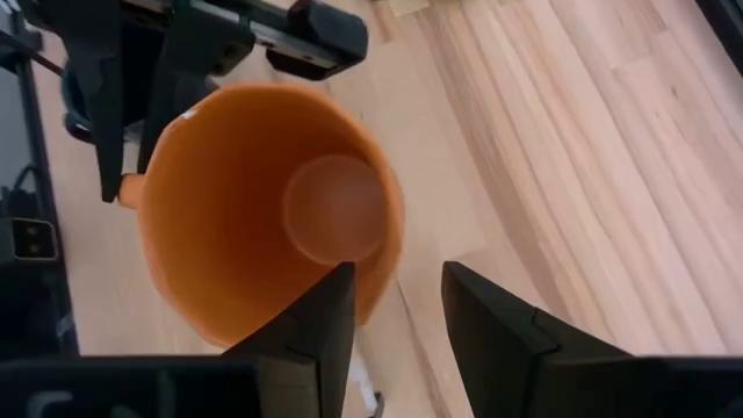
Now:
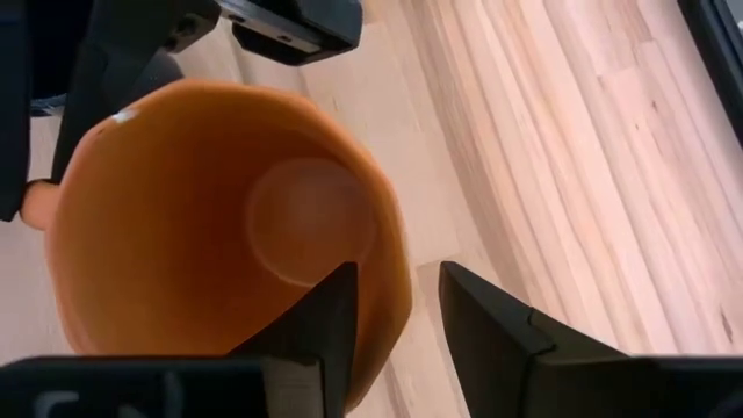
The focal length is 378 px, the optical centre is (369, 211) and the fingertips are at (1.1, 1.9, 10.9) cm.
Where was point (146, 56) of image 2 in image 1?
[201, 76]
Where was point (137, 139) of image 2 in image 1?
[200, 134]
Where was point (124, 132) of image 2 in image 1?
[191, 128]
